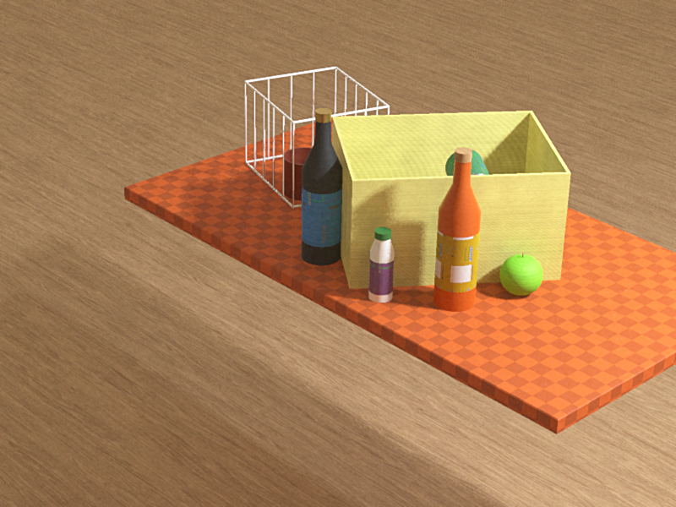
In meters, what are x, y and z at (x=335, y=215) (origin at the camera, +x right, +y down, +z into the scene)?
(-0.006, -0.071, 2.876)

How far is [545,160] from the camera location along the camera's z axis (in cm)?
293.5

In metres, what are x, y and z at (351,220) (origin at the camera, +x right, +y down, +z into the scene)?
(0.024, -0.059, 2.777)

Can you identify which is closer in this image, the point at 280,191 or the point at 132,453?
the point at 280,191

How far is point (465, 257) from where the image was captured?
2.717 m

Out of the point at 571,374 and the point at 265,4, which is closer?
the point at 571,374

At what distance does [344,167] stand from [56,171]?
2.471m

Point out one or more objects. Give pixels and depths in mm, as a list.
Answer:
- bottle (457, 240): 2699 mm

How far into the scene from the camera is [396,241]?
9.193ft

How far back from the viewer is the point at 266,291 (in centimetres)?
441.4

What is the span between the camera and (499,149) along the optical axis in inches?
120.87

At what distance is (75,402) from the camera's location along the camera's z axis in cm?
387.7

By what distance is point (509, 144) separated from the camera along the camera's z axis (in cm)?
306.7

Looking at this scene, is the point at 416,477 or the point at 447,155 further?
the point at 416,477

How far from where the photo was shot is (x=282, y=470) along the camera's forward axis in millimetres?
3636

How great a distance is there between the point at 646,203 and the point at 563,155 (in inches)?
17.07

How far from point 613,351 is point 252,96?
3287 millimetres

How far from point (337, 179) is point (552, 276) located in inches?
17.46
